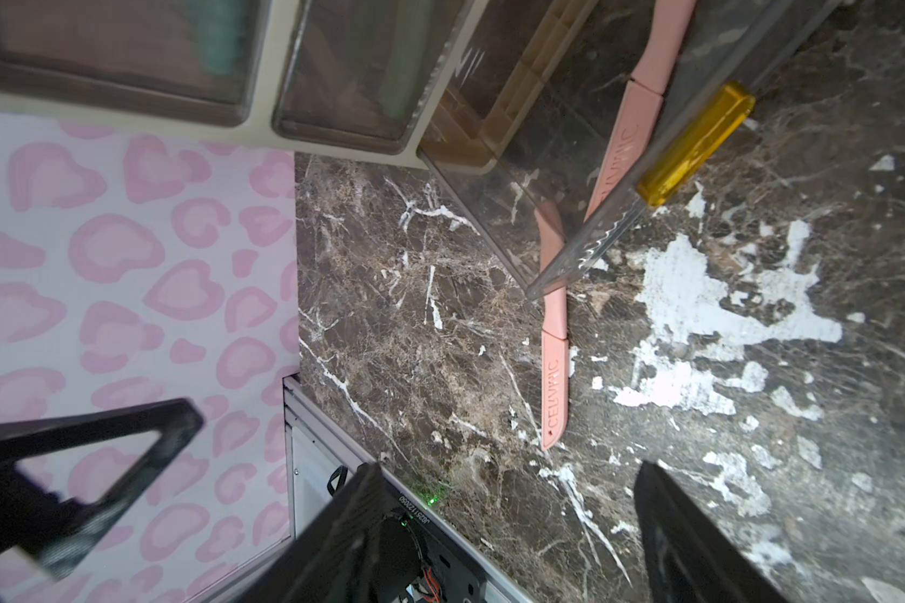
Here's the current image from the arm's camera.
* **the yellow handle at x=728, y=110 lateral side vs the fingertips:** right
* **remaining end effector advance to the yellow handle at x=728, y=110 (inches):** 3
* **Wrist image vertical direction from the gripper's centerline for the yellow handle at x=728, y=110:** up
